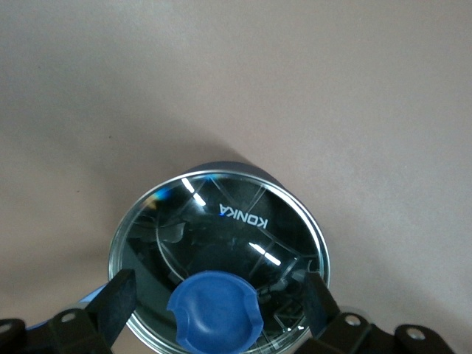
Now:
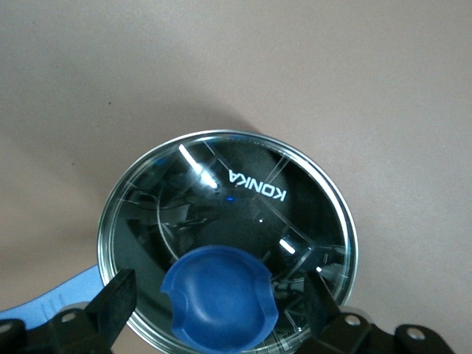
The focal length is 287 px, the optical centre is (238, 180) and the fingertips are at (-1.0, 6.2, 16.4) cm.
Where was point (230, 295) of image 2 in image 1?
[223, 309]
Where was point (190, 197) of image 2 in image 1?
[188, 225]
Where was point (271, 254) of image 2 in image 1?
[258, 268]
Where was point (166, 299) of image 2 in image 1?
[170, 314]
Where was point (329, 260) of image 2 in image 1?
[312, 267]
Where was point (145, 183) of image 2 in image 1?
[148, 214]
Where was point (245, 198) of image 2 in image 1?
[234, 226]
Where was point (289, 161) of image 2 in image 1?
[270, 191]
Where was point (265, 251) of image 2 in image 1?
[253, 265]
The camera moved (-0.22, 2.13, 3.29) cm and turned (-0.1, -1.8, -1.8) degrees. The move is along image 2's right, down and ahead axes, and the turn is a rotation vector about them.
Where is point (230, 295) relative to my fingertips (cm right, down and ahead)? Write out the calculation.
Match in image 1: (223, 309)
Lens distortion: small
Corrected for the turn = (223, 309) rotated by (0.1, 1.8, 1.8) degrees = (228, 308)
Parallax in y = 308 - 295 = 13 px
Pixels from centre = 308 - 180 = 128 px
Depth = (focal length * move down - pixels from centre * move ahead) / parallax = (287 * 2.13 - 128 * 3.29) / 13 = (611.31 - 421.12) / 13 = 190.19 / 13 = 14.6 cm
Right of the camera = (x - centre x) * depth / focal length = (230 - 238) * 14.6 / 287 = -0.4 cm
Down from the camera = (y - centre y) * depth / focal length = (295 - 180) * 14.6 / 287 = 5.9 cm
From the fingertips = (right, down, depth) - fingertips = (-0.4, 5.9, 14.6) - (-1.0, 6.2, 16.4) = (0.6, -0.3, -1.8) cm
If I closed now, would that point be between the fingertips? yes
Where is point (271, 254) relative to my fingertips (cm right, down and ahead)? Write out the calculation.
Match in image 1: (258, 268)
Lens distortion: small
Corrected for the turn = (258, 268) rotated by (0.1, 1.8, 1.8) degrees = (264, 268)
Parallax in y = 268 - 254 = 14 px
Pixels from centre = 268 - 180 = 88 px
Depth = (focal length * move down - pixels from centre * move ahead) / parallax = (287 * 2.13 - 88 * 3.29) / 14 = (611.31 - 289.52) / 14 = 321.79 / 14 = 23.0 cm
Right of the camera = (x - centre x) * depth / focal length = (271 - 238) * 23.0 / 287 = 2.6 cm
Down from the camera = (y - centre y) * depth / focal length = (254 - 180) * 23.0 / 287 = 5.9 cm
From the fingertips = (right, down, depth) - fingertips = (2.6, 5.9, 23.0) - (-1.0, 6.2, 16.4) = (3.6, -0.3, 6.6) cm
If I closed now, would that point be between the fingertips? no
